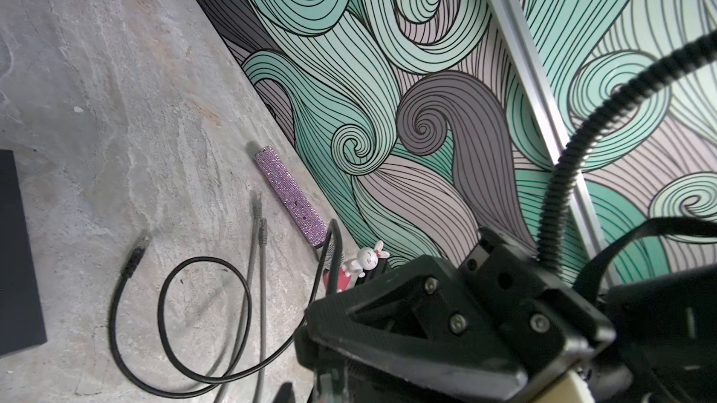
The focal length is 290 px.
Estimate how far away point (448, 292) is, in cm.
13.3
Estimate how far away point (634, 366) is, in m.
0.144
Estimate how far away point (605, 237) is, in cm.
54.4
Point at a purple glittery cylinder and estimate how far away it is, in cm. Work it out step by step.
Pixel: (311, 225)
Edge pixels: (260, 150), (323, 242)
Span in the image = sqrt((323 - 260)^2 + (242 - 150)^2) = 112 px
Actual span ≈ 18.4 cm
Distance from the camera = focal length * actual span / span in the image = 290 * 18.4 / 112 = 47.6 cm
